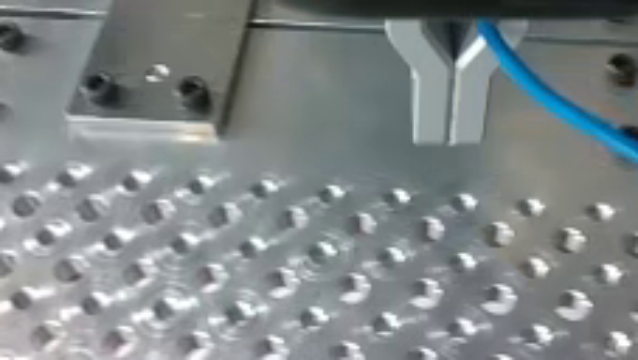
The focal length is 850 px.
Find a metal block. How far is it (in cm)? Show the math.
Position in the image: (172, 35)
Edges: (108, 20), (239, 52)
Size in pixels = √((239 − 108)² + (52 − 20)²) = 135 px
Physical size ≈ 4.9 cm
Depth = focal length × physical size ÷ size in pixels = 850 × 4.9 ÷ 135 = 30.9 cm
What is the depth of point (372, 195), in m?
0.256
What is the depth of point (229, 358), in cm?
22.4
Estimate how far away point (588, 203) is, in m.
0.253
